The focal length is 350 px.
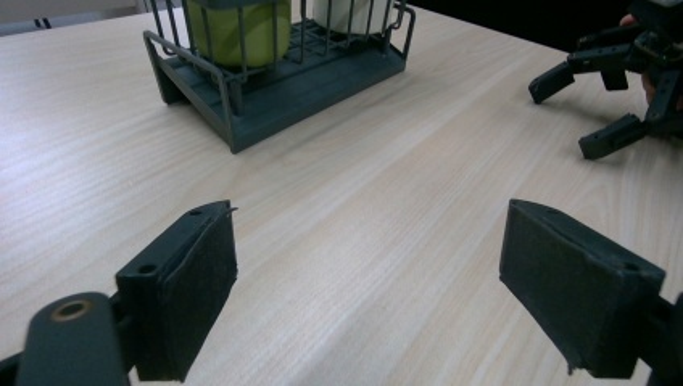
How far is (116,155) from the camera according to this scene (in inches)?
9.34

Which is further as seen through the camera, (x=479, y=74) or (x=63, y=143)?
(x=479, y=74)

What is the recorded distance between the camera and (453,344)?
16.1 centimetres

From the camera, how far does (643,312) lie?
6.3 centimetres

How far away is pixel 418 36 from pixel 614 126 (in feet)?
0.959

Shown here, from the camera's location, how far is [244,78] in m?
0.231

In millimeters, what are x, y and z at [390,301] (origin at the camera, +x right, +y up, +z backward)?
(24, -54, -175)

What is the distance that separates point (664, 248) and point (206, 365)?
27.5 centimetres

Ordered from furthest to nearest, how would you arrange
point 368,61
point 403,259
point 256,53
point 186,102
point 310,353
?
point 368,61, point 186,102, point 256,53, point 403,259, point 310,353

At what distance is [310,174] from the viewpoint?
242mm

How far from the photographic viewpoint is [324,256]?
0.192 metres

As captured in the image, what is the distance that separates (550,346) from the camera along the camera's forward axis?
16.5 centimetres

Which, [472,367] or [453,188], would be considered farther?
[453,188]

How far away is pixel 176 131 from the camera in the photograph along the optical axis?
0.869 feet

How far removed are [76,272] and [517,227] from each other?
7.66 inches

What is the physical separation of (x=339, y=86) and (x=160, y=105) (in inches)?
5.99

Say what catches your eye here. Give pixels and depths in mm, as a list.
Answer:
- rack [274, 76]: 291 mm
- green bottle [234, 28]: 221 mm

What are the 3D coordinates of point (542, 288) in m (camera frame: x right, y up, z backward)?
(0.047, -0.022, -0.081)
